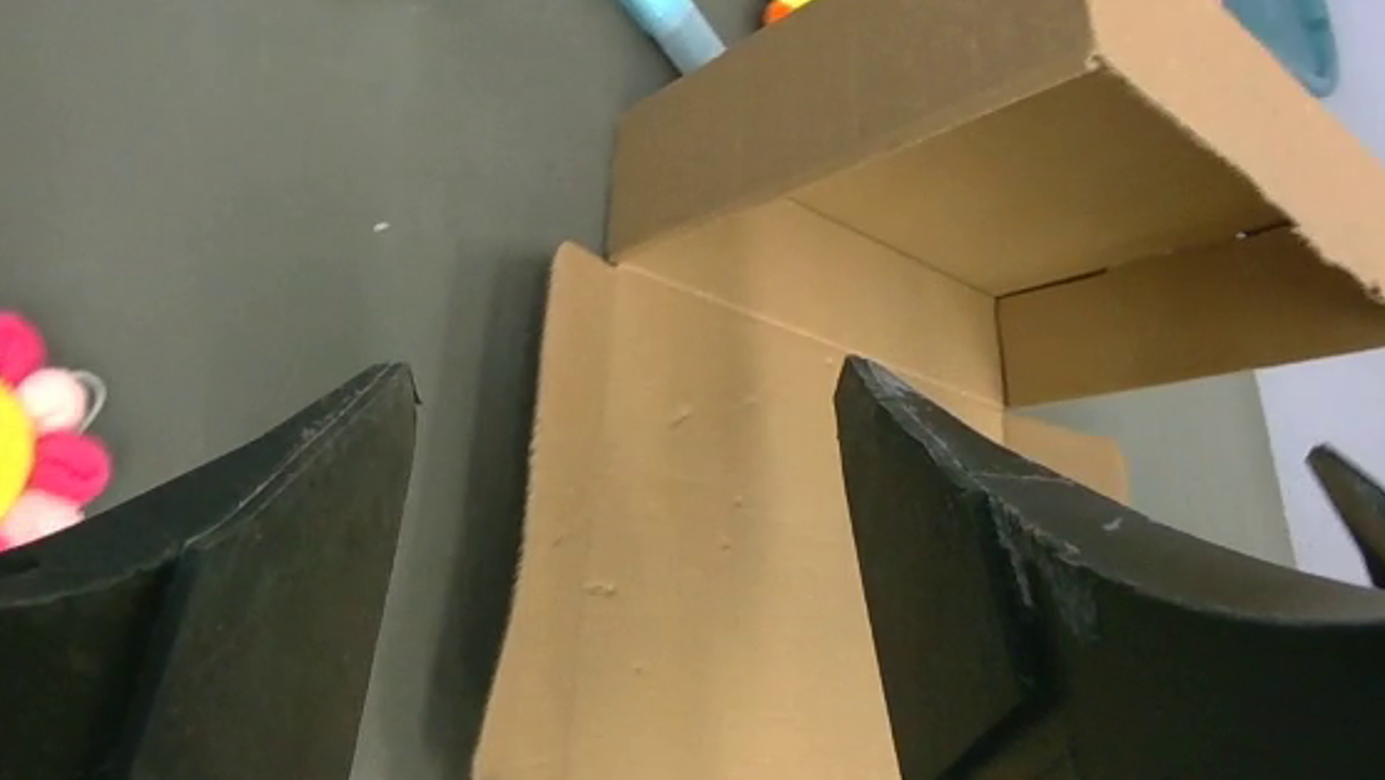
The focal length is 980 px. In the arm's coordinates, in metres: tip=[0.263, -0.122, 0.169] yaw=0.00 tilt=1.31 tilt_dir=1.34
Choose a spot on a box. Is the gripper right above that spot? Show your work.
Box: at (1015, 170)
Spot straight below the gripper: (272, 483)
Gap right in the picture ≈ 0.241 m
Gap up in the picture ≈ 0.128 m
Picture right, in the arm's axes = (cos(yaw), sin(yaw)) = (cos(0.00), sin(0.00)) = (1.000, 0.000)
Picture up, in the arm's axes = (-sin(yaw), cos(yaw)) = (0.000, 1.000)
Move = gap right × picture right + gap up × picture up = 0.241 × (1.000, 0.000) + 0.128 × (0.000, 1.000) = (0.241, 0.128) m
Goal = tip + move = (0.263, -0.122) + (0.241, 0.128) = (0.504, 0.006) m
Length of the move = √(0.241² + 0.128²) = 0.273 m
Lined up (within 0.02 m)? 0.273 ≥ 0.02, so no
